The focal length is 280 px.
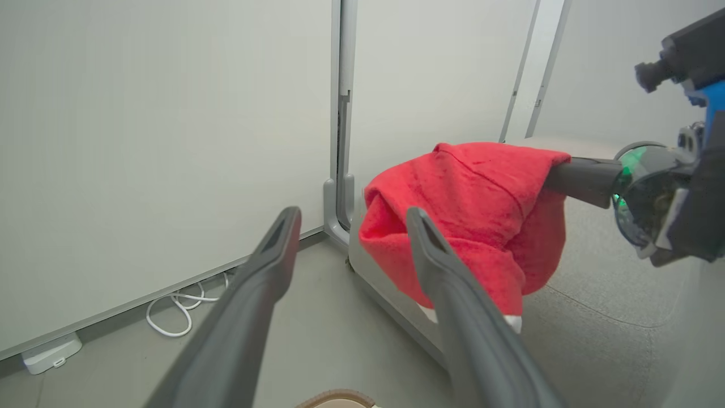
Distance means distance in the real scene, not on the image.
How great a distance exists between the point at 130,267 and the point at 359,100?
69.8cm

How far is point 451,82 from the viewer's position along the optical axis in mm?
1045

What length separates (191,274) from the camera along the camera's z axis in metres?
0.673

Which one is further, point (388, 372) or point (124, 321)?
point (124, 321)

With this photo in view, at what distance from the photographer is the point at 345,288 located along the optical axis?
2.539 ft

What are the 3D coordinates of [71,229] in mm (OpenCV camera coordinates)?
(-537, 62, 483)

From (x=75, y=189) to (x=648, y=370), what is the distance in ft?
2.875

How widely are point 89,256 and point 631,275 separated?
90.3 centimetres

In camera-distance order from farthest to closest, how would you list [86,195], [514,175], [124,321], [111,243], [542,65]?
[542,65] > [124,321] > [111,243] > [86,195] > [514,175]

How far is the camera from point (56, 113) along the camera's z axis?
0.418m

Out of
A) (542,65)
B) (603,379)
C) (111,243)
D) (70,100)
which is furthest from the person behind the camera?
(542,65)

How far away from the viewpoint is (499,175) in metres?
0.170

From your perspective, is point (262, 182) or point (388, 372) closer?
point (388, 372)

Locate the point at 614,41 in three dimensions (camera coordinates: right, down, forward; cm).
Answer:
(97.1, -59.3, 101.1)

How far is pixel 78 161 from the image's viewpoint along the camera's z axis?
45.8 cm

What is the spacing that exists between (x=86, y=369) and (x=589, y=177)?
2.872 ft

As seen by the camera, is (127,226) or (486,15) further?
(486,15)

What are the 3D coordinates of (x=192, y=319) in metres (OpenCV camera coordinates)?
(-0.410, 0.301, 0.656)

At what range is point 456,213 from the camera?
6.64 inches

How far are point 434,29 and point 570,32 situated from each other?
70.2cm

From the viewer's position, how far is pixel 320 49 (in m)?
0.677

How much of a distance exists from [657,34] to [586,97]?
295 mm

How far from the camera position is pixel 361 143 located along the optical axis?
884 mm
